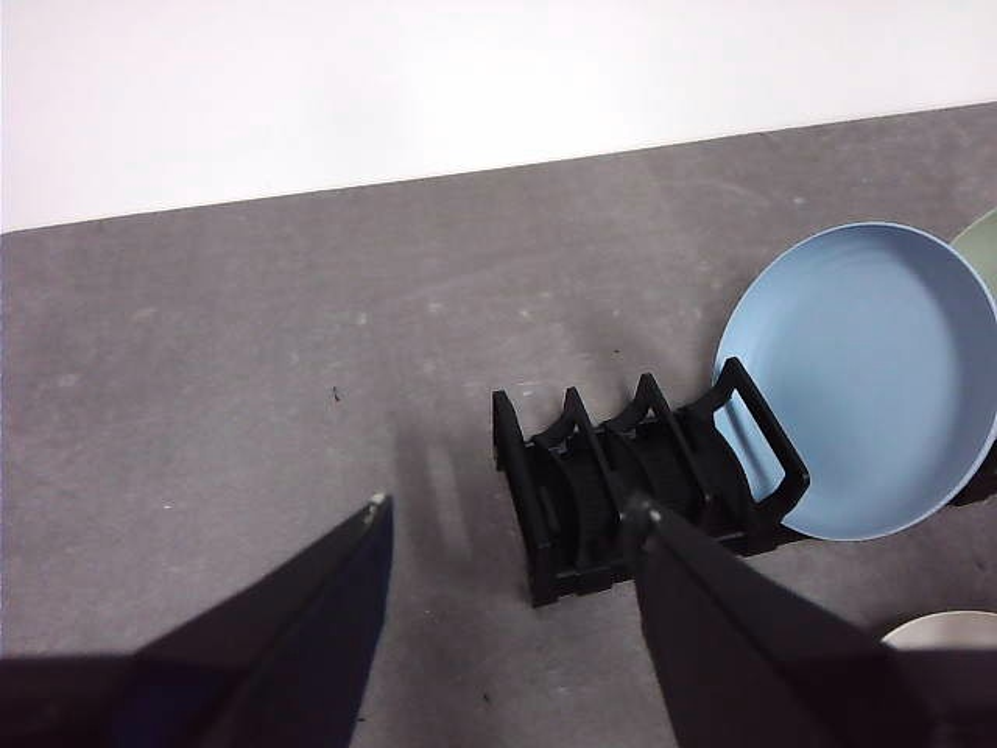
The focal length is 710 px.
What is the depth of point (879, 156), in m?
0.815
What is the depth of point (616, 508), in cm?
42.5
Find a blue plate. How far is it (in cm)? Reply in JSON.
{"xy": [863, 334], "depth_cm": 47.1}
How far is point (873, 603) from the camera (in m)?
0.467
